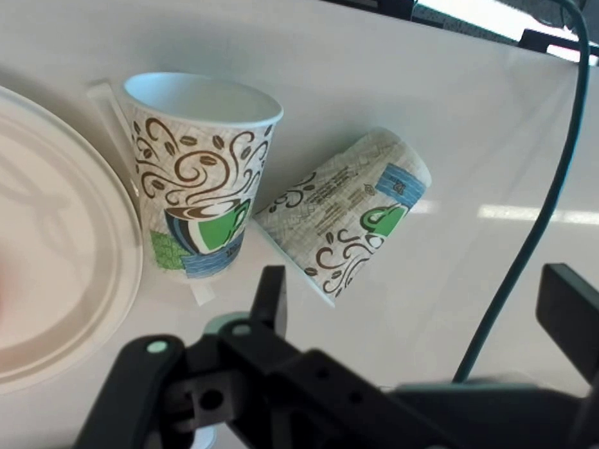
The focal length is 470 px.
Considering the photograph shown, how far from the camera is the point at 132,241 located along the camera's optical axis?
1.078 ft

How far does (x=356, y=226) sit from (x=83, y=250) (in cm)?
18.7

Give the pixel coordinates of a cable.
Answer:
[539,227]

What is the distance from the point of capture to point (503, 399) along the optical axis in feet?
0.297

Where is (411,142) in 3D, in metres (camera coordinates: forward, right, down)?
(0.376, 0.090, -0.066)

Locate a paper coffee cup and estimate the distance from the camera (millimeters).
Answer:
(202, 179), 256 millimeters

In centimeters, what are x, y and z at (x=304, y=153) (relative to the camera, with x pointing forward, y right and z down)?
(35.5, 0.4, -5.4)

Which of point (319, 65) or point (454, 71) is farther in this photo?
point (454, 71)

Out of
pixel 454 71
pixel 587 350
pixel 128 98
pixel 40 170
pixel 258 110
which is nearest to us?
pixel 587 350

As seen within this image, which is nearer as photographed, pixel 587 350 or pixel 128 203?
pixel 587 350

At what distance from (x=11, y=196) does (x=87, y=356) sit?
0.420 feet

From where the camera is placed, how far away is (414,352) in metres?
0.477

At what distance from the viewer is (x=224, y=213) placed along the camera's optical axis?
0.274 m

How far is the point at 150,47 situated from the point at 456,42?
219 millimetres

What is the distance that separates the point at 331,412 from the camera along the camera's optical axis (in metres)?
0.081

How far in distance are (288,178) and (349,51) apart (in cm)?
10.2

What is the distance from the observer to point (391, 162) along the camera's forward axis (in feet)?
1.015

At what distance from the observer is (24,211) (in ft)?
1.027

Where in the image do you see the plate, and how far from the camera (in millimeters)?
[60,158], 303 millimeters

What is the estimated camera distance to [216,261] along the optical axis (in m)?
0.294
